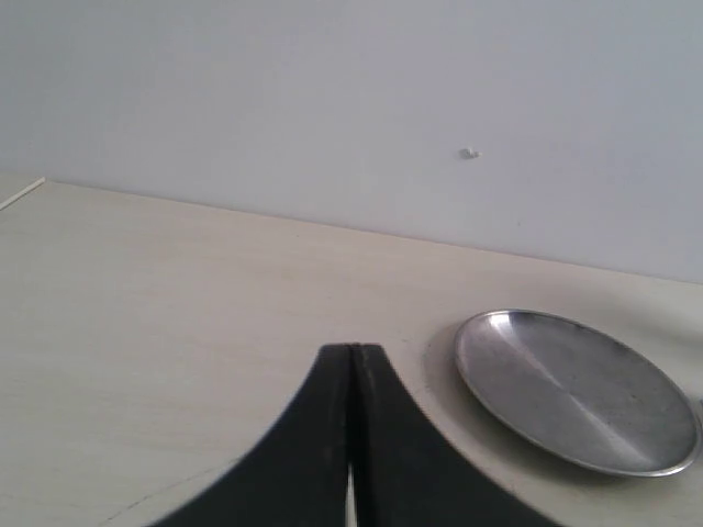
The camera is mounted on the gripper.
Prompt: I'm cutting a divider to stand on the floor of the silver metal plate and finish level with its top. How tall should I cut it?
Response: 15 millimetres

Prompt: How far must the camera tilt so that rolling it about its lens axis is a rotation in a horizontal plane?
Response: 62 degrees

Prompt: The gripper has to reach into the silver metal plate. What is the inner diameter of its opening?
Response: 182 millimetres

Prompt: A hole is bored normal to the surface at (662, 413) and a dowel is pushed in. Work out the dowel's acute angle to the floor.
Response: 73 degrees

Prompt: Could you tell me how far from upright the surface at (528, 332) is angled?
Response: 72 degrees

